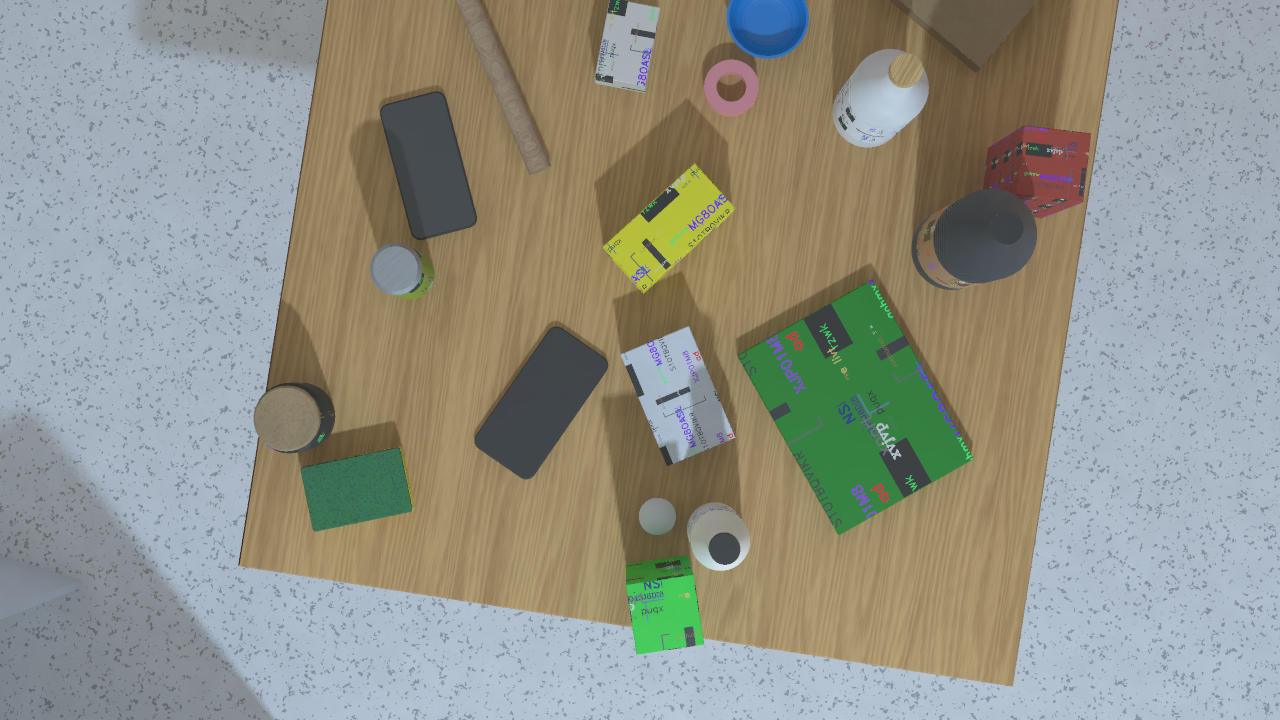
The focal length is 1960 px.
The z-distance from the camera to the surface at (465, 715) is 3.06 m.
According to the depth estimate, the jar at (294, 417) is 2.02 m from the camera.
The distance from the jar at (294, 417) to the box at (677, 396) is 0.40 m.
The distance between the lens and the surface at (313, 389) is 2.06 m.
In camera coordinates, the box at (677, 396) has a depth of 2.05 m.
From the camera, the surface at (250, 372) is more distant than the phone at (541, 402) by 0.96 m.
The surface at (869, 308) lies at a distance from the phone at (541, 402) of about 0.37 m.
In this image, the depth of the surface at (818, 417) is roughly 2.10 m.
